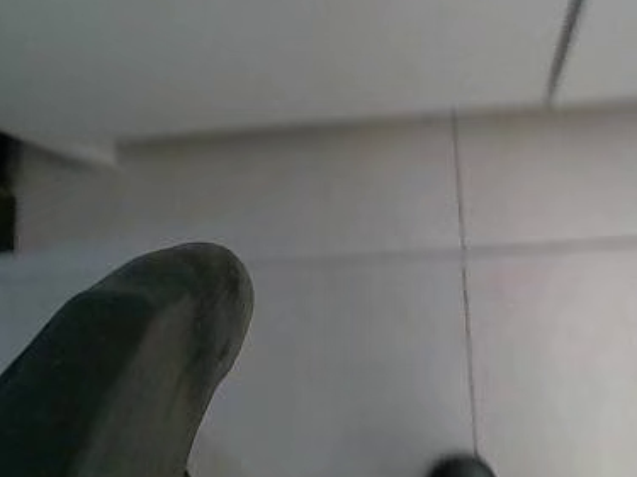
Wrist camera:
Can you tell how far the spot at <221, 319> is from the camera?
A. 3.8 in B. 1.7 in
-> A
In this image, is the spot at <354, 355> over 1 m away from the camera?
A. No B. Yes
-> A
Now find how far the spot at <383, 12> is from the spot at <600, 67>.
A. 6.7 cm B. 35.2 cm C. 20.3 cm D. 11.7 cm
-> C
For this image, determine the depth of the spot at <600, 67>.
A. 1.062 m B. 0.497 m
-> B
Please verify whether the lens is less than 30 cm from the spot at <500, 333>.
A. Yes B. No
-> B
